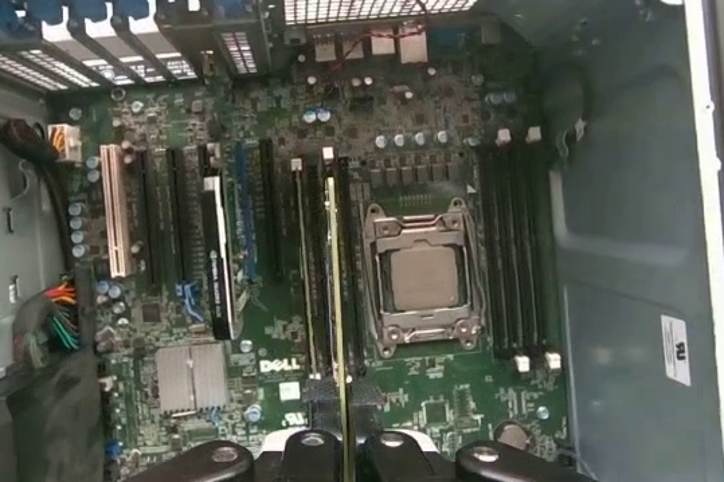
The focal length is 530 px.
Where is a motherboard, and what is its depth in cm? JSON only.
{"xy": [380, 176], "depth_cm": 35.0}
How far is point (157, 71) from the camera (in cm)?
32.5
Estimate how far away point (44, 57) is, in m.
0.27
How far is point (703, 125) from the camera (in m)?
0.21
